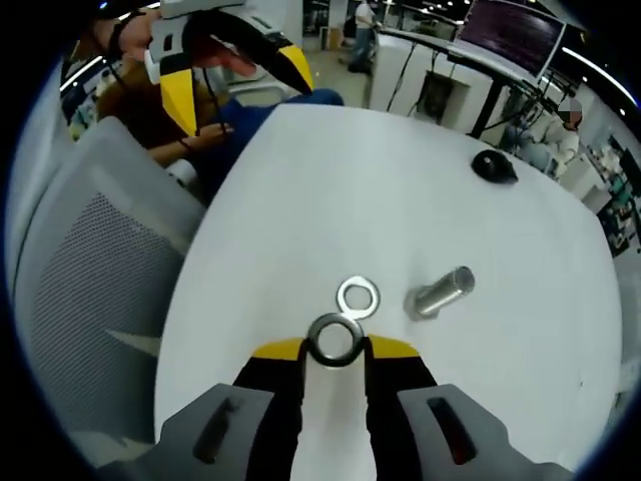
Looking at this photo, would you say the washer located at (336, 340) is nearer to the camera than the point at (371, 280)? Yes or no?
yes
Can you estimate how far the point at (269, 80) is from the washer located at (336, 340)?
3.51 meters
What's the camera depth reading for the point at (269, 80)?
2.41 meters
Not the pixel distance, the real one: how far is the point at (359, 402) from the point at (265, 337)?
0.09 meters
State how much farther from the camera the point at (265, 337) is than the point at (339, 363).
0.03 meters
